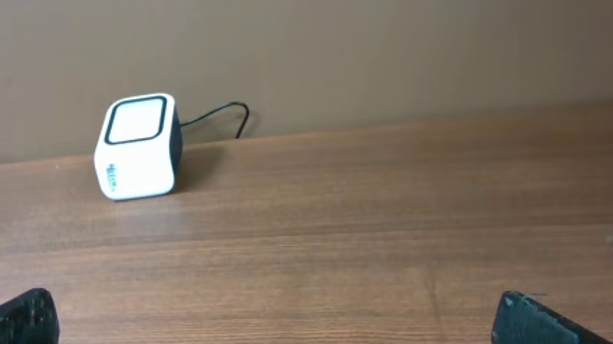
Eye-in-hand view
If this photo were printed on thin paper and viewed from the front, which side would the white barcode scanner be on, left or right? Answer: Left.
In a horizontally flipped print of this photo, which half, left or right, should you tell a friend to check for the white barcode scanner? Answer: Right.
